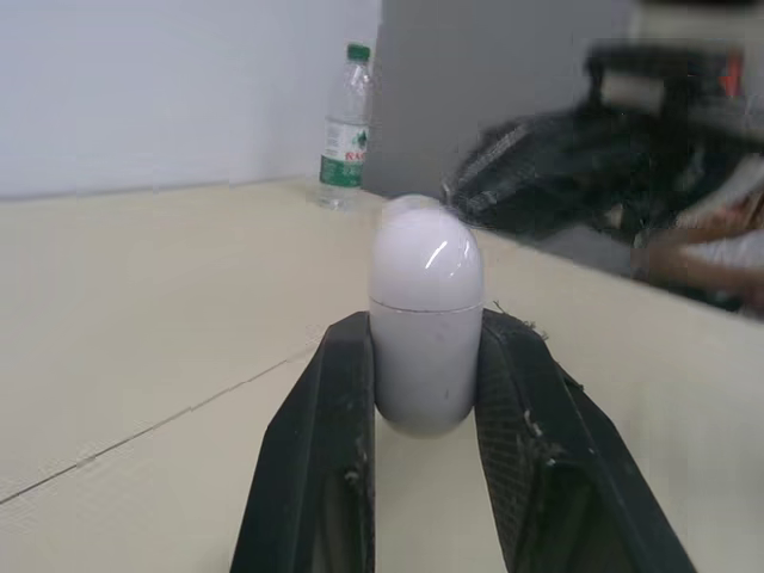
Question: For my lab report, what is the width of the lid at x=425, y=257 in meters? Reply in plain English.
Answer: Around 0.018 m, I'd say.

